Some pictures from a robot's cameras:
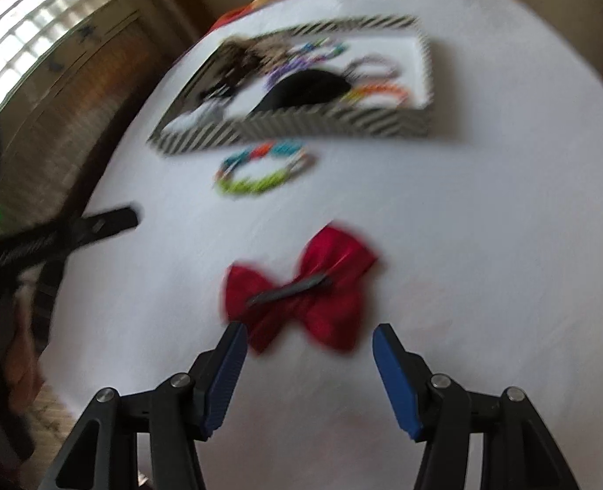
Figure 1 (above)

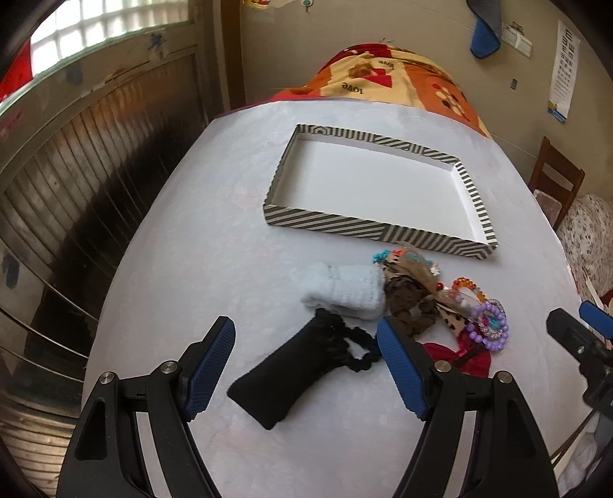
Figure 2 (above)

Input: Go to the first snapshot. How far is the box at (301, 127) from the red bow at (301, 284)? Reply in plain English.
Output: About 0.145 m.
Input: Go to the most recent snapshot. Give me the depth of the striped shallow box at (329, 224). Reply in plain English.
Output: 0.280 m or so.
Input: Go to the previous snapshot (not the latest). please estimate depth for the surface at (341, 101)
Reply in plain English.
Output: Its depth is about 0.244 m.
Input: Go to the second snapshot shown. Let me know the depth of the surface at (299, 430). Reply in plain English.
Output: Looks like 0.170 m.
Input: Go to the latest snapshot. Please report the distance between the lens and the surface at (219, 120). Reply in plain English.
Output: 0.465 m, roughly.
